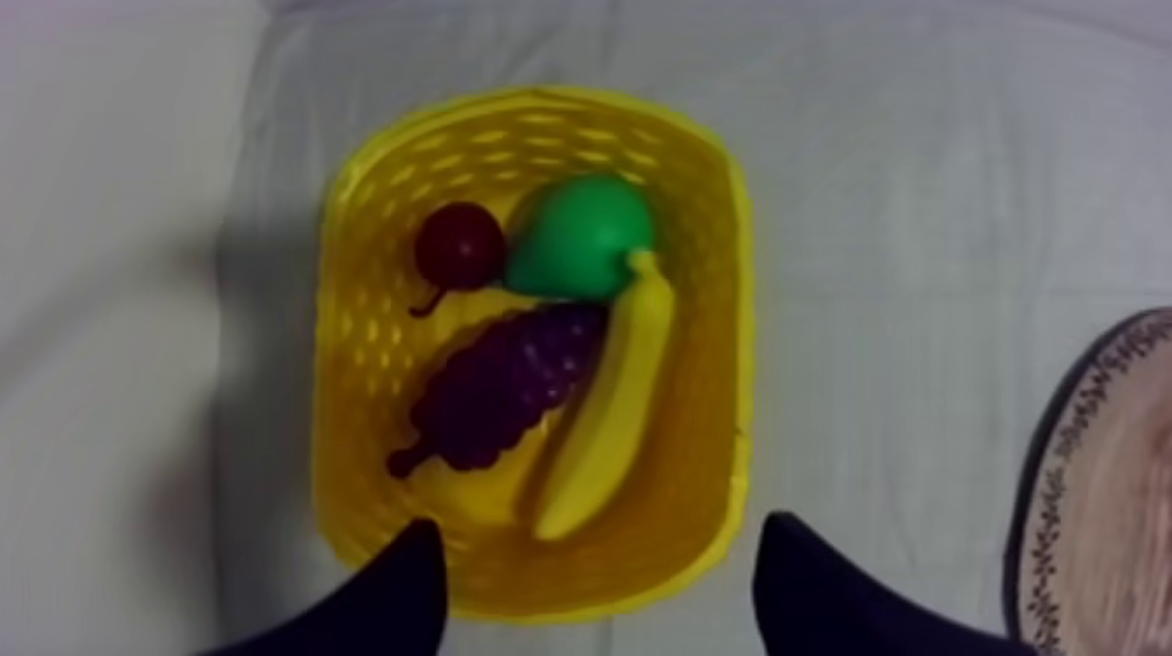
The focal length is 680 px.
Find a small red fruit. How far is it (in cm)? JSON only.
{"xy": [457, 246], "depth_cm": 34.3}
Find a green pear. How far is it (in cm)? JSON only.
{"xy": [585, 236], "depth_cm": 33.6}
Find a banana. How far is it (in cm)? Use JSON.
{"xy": [602, 410], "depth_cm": 33.6}
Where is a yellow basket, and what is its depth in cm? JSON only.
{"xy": [524, 109], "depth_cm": 30.4}
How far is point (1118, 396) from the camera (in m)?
0.343
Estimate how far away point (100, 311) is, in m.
0.295
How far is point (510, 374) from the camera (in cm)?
33.1
